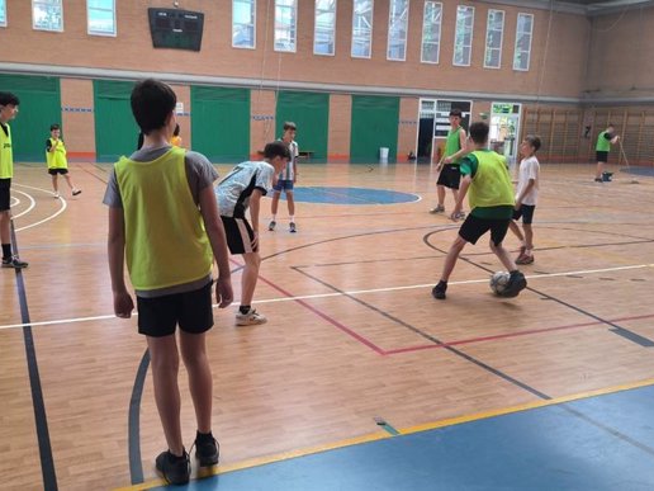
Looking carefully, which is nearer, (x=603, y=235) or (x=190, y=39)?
(x=603, y=235)

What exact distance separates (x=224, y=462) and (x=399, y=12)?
2799 cm

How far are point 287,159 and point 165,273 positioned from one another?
254cm

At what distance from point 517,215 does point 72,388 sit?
19.8 ft

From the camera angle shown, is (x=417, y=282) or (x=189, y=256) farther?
(x=417, y=282)

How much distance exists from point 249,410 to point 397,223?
7821 millimetres

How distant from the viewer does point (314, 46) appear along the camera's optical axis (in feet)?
88.6

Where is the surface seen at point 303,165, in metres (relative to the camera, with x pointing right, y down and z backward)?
(-0.95, -3.22, -25.25)

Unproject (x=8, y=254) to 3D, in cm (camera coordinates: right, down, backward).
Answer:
(-362, 10, -699)

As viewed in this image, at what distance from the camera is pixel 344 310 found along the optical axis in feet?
19.2

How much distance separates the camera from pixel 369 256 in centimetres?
834

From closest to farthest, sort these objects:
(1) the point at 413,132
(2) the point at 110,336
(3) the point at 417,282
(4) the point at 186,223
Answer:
(4) the point at 186,223
(2) the point at 110,336
(3) the point at 417,282
(1) the point at 413,132

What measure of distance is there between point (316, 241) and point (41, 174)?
40.6 ft

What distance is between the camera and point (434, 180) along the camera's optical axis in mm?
20414

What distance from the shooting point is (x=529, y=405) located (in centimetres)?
393

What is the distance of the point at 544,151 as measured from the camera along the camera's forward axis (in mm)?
32911

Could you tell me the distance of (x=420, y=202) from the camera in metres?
14.5

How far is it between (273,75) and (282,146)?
73.8 feet

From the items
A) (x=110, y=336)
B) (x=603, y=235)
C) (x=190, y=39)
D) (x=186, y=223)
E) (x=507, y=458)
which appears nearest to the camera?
(x=186, y=223)

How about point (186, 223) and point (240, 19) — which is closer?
point (186, 223)

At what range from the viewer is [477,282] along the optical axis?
7.17 metres

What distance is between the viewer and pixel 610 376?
4458 mm

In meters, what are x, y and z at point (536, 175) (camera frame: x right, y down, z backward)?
(2.57, -0.86, -7.77)
